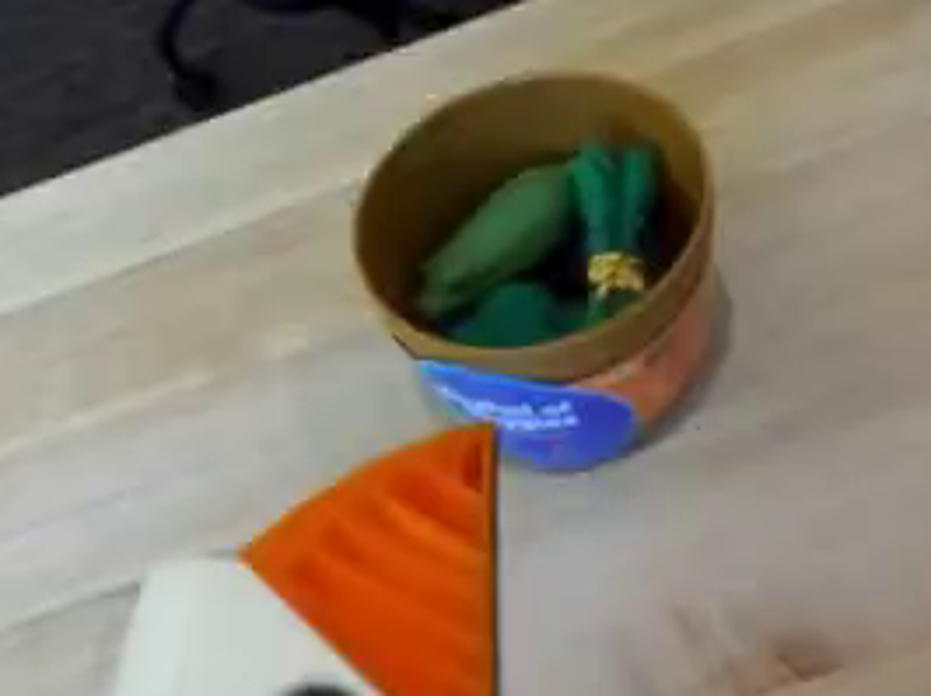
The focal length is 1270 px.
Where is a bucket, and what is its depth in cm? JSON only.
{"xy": [572, 393], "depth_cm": 48.4}
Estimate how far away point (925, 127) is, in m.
0.566
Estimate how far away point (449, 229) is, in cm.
54.6
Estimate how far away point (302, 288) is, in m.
0.622
